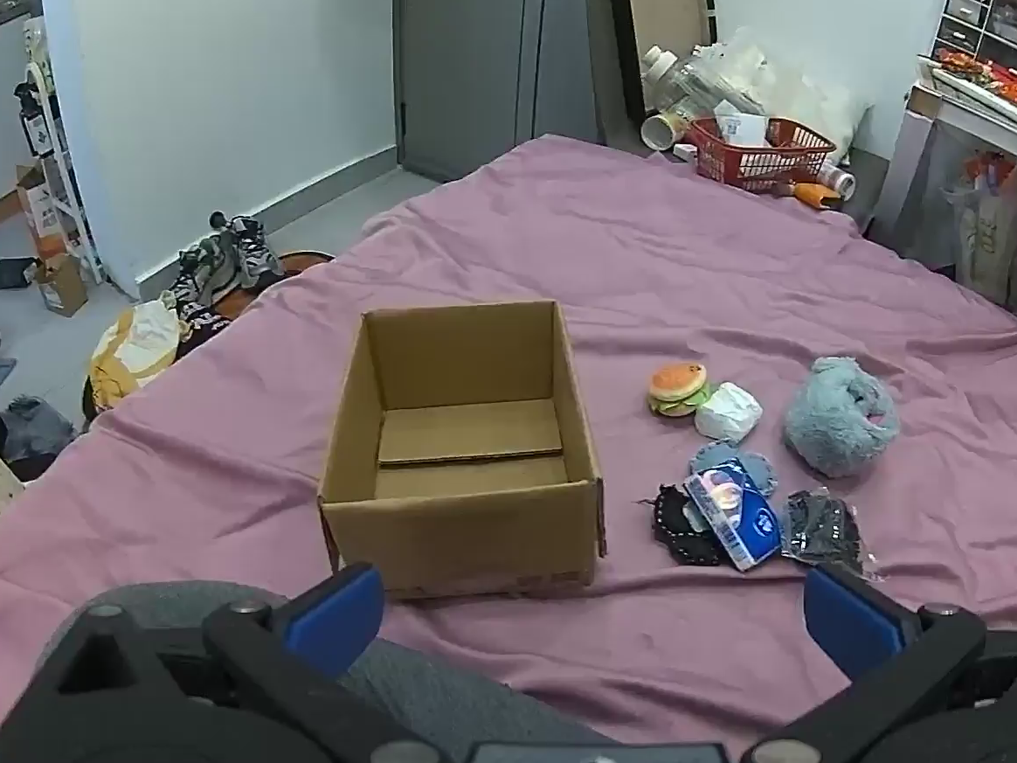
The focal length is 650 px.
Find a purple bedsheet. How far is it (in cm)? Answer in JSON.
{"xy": [1003, 494], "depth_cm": 46.9}
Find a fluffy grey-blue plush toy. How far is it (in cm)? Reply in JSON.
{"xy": [843, 419], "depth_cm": 43.9}
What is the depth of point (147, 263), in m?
1.207
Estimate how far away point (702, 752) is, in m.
0.061
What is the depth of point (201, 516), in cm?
41.3
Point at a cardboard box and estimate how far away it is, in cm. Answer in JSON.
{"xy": [517, 502], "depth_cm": 32.1}
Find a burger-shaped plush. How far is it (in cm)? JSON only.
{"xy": [678, 391], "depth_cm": 48.5}
